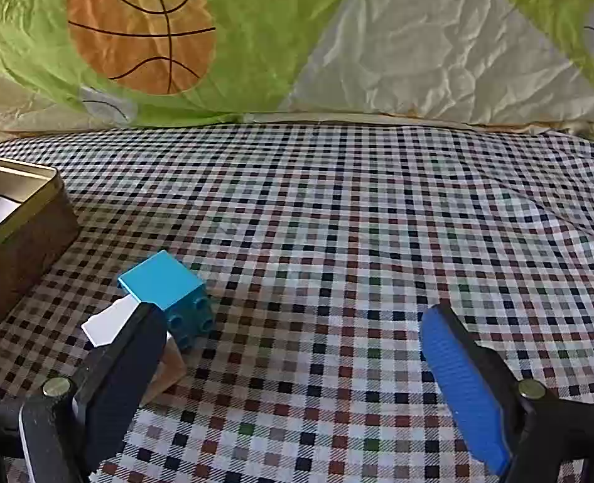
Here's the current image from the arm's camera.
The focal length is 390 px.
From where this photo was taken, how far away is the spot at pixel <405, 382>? 0.171 m.
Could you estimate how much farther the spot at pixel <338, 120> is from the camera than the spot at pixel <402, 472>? 0.238 m.
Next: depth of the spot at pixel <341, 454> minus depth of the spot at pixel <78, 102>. -0.221 m.
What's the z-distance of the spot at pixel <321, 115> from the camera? 0.370 m.
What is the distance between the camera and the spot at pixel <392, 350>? 0.185 m.
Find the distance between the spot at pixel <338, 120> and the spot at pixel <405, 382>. 0.278 m.
